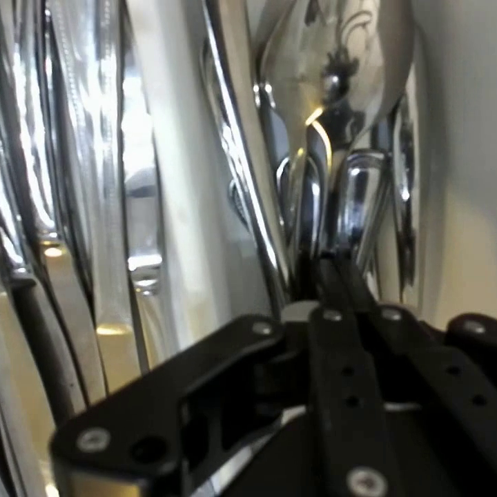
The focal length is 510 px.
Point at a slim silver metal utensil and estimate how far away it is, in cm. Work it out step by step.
Location: (274, 266)
Edges: (231, 159), (268, 153)
Size in pixels = √((268 − 231)² + (159 − 153)²) = 37 px
Real size ≈ 1.2 cm
Depth = focal length × real size / size in pixels = 510 × 1.2 / 37 = 16.5 cm
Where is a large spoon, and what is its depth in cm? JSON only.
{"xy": [339, 50], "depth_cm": 15.6}
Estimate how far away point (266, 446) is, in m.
0.088
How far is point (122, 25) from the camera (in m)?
0.149
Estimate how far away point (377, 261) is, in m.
0.179
